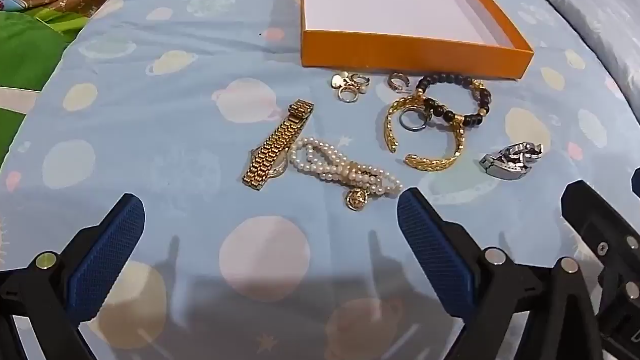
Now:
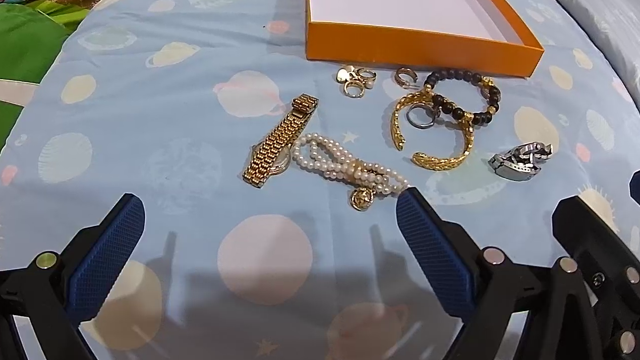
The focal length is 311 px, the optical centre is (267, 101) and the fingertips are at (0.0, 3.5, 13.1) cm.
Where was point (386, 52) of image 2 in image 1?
[379, 58]
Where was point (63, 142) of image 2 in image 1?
[66, 149]
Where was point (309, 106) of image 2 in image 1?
[305, 111]
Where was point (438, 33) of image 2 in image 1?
[429, 38]
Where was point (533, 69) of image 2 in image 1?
[524, 72]
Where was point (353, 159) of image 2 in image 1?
[348, 161]
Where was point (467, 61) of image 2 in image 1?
[458, 65]
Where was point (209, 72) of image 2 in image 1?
[207, 79]
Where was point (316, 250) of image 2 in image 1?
[314, 248]
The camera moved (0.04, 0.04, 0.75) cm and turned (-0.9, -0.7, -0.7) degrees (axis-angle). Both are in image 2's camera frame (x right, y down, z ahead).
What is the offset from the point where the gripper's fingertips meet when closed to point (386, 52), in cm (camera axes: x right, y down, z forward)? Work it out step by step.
Match in image 1: (379, 58)
Lens distortion: small
Corrected for the turn = (379, 58) rotated by (0.9, 0.7, 0.7) degrees = (384, 54)
Parallax in x = 384 - 386 = -2 px, too small to triangulate
Depth by eye ~ 21.2 cm
Right of the camera ~ 8.6 cm
Down from the camera ~ -3.6 cm
From the fingertips = (right, down, depth) - fingertips = (8.6, -3.6, 21.2) - (0.0, 3.5, 13.1) = (8.6, -7.1, 8.1) cm
Between the fingers? no
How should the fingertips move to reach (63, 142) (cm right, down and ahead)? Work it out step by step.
Match in image 1: (66, 149)
Lens distortion: too large to triangulate
Depth by eye ~ 19.2 cm
Right of the camera ~ -15.0 cm
Down from the camera ~ 3.0 cm
From the fingertips = (right, down, depth) - fingertips = (-15.0, 3.0, 19.2) - (0.0, 3.5, 13.1) = (-15.0, -0.5, 6.1) cm
Between the fingers? no
